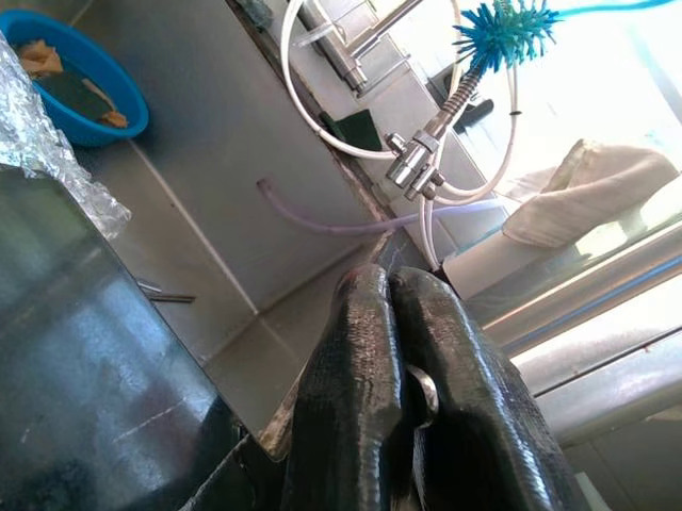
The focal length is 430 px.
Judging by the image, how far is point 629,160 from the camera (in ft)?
1.322

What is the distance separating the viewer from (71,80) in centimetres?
51.0

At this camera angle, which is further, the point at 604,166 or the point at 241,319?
the point at 241,319

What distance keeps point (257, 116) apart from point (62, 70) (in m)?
0.235

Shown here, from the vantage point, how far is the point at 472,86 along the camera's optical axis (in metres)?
0.371

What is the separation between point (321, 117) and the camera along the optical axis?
540 millimetres

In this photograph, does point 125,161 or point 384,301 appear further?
point 125,161

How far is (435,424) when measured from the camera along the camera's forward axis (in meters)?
0.060

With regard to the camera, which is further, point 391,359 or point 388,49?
point 388,49

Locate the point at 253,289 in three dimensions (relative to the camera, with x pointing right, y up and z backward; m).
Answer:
(-0.120, -0.052, -0.582)

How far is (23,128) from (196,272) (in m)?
0.425

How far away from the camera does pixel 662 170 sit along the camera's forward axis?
391mm

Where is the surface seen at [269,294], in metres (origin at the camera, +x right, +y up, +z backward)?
(-0.098, -0.059, -0.577)

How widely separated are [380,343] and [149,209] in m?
0.538

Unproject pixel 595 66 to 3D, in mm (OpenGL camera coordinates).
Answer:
(319, 231, -524)

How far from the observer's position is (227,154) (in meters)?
0.550

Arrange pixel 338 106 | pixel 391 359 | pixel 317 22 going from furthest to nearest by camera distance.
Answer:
pixel 338 106
pixel 317 22
pixel 391 359

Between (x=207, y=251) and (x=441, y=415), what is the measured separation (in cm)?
55.1

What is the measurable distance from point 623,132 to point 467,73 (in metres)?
0.299

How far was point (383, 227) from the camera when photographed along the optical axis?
519mm

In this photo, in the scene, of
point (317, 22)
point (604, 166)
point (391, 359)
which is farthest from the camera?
point (317, 22)

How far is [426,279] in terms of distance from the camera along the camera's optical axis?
0.080m

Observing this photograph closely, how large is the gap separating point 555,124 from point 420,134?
0.275 meters
